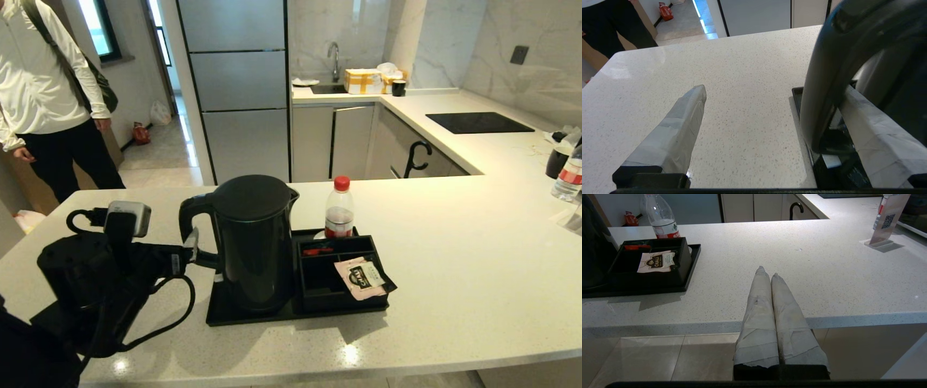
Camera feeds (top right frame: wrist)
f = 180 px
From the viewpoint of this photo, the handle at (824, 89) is 0.13 meters away.
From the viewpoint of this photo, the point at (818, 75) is 0.13 meters away.
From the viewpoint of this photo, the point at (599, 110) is 0.42 meters away.
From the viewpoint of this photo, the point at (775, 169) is 0.28 meters away.
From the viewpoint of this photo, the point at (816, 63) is 0.13 meters away.
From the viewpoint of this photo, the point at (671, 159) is 0.09 meters away.
